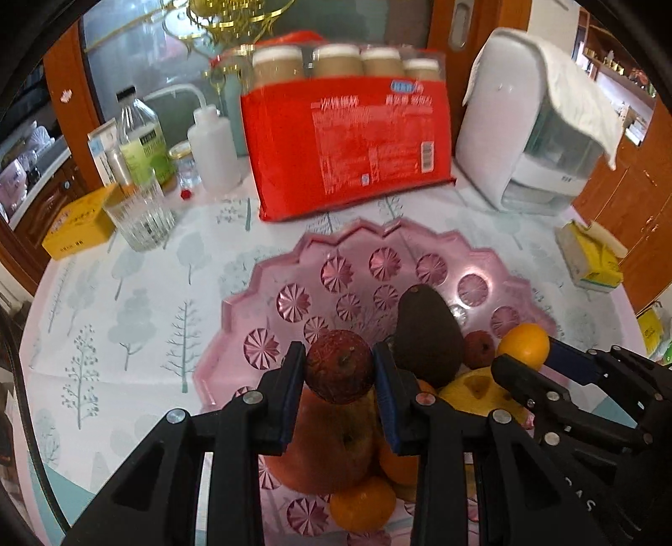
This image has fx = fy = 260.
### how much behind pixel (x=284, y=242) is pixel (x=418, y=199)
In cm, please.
~5.5 centimeters

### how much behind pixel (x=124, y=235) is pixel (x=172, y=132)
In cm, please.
~5.1 centimeters

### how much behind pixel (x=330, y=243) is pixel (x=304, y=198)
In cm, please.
~6.8 centimeters

